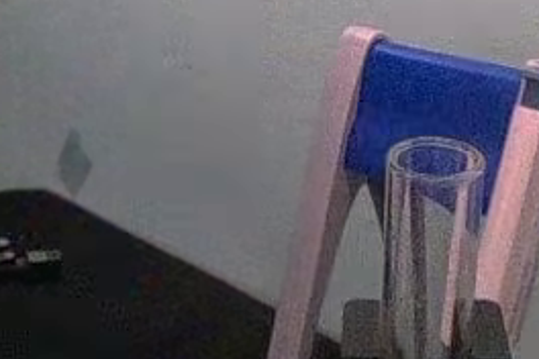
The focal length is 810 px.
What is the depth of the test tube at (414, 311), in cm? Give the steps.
Real span ~ 1.5 cm
Opposite edges: (382, 310), (468, 313)
Span in the image = sqrt((468 - 382)**2 + (313 - 310)**2) = 86 px
Distance = focal length * real span / span in the image = 810 * 1.5 / 86 = 14.1 cm
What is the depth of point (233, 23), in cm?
65.9
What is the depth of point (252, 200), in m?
0.684
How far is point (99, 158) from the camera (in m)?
0.835
